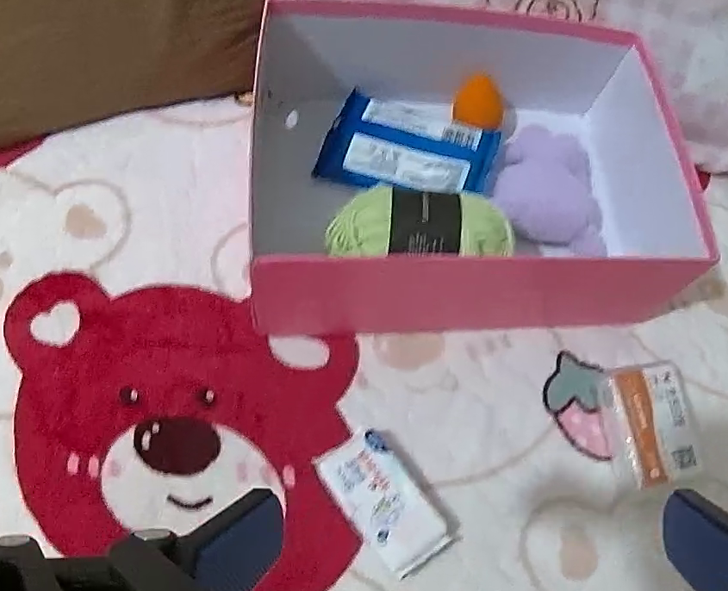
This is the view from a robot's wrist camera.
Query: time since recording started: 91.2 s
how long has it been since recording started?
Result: 91.2 s
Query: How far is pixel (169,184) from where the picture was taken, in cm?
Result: 45.3 cm
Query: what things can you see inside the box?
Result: there's a blue packet, an orange egg-shaped thing, a ball of green yarn and a purple soft toy.
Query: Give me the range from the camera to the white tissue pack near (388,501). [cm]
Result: 36.0 cm
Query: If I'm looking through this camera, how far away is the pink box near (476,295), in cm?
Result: 37.9 cm
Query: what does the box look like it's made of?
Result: cardboard
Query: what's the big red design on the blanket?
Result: it's a red cartoon bear face with a white muzzle and a dark nose.
